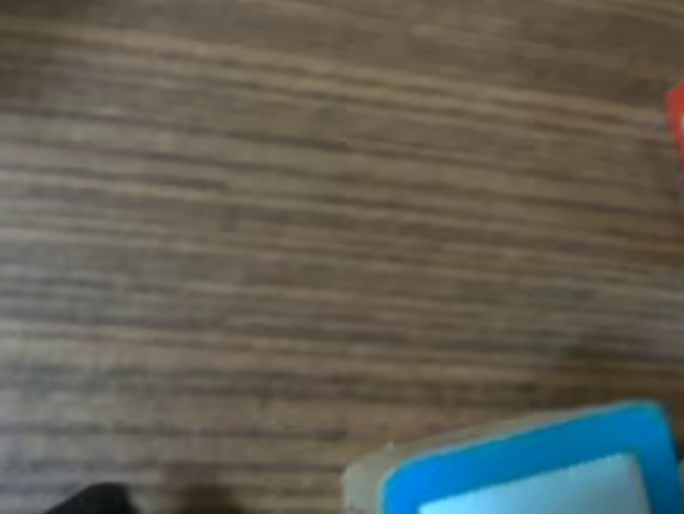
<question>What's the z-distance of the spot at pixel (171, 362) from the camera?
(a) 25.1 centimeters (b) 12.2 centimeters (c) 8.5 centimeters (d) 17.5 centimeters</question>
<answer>b</answer>
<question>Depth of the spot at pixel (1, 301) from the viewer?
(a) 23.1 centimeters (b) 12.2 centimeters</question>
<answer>b</answer>
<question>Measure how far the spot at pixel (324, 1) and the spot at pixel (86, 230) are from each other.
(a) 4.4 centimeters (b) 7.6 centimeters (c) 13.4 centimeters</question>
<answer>a</answer>
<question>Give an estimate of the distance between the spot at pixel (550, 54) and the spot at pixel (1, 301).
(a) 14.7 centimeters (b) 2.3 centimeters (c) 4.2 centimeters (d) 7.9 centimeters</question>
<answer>d</answer>
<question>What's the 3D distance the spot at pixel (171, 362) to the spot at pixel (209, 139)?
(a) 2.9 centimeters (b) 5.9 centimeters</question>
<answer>a</answer>
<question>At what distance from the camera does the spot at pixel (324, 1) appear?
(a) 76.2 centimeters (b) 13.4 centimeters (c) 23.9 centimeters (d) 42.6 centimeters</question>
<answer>b</answer>
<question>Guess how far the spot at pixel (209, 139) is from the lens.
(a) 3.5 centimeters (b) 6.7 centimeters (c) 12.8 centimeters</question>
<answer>c</answer>
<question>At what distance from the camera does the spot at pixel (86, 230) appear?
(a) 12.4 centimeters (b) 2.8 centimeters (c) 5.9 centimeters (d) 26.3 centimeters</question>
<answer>a</answer>
